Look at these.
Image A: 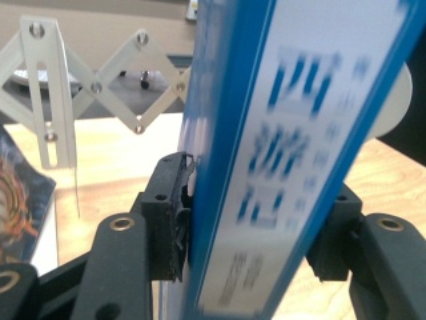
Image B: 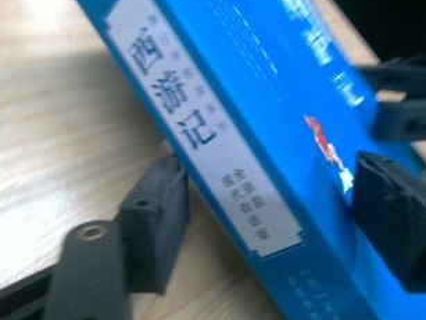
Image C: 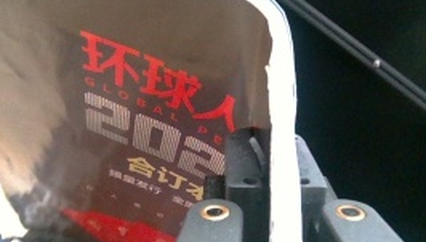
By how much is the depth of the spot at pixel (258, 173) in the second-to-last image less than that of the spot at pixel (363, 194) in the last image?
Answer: 1.172 m
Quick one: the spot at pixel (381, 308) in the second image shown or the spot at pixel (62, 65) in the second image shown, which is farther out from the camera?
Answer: the spot at pixel (62, 65) in the second image shown
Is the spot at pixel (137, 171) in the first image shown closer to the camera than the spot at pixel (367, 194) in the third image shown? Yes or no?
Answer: yes
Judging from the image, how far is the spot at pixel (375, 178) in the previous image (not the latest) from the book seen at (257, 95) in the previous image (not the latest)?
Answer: roughly 0.041 m
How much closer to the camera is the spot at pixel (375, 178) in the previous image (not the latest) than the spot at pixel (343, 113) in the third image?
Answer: 1.125 m
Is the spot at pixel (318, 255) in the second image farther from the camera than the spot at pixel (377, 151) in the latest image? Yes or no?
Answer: no
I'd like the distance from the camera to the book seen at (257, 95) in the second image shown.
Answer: roughly 0.085 m
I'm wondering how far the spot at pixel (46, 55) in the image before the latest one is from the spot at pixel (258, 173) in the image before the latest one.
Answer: roughly 0.113 m
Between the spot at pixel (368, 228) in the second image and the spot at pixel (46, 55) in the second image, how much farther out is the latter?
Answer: roughly 0.050 m
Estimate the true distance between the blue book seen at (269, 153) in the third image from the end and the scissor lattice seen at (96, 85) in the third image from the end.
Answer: roughly 0.233 m
